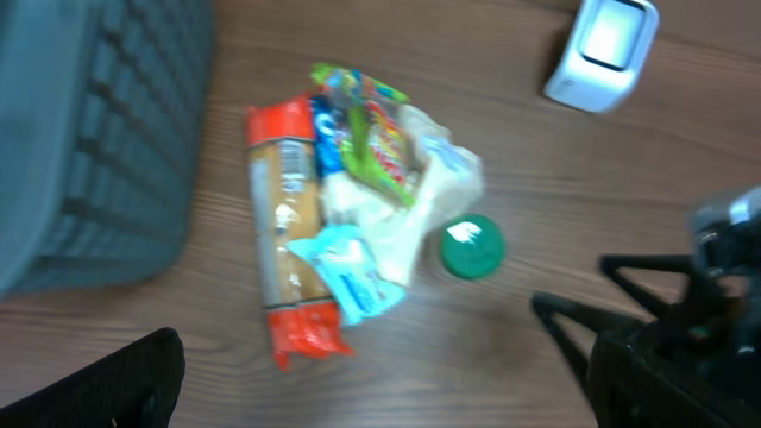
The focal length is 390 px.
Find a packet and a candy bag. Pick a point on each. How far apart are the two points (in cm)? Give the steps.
Packet: at (300, 303), depth: about 38.9 cm
Candy bag: at (337, 253), depth: about 38.8 cm
Gap in the image plane: about 6.3 cm
Depth gap = 38.9 - 38.8 = 0.1 cm
Total distance = sqrt(gap in the image plane^2 + depth gap^2) = sqrt(6.3^2 + 0.1^2) = 6.3 cm
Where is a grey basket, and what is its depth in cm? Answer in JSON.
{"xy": [107, 58], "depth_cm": 23.5}
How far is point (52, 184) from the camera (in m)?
0.177
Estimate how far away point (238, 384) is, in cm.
41.5
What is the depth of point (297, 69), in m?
0.502
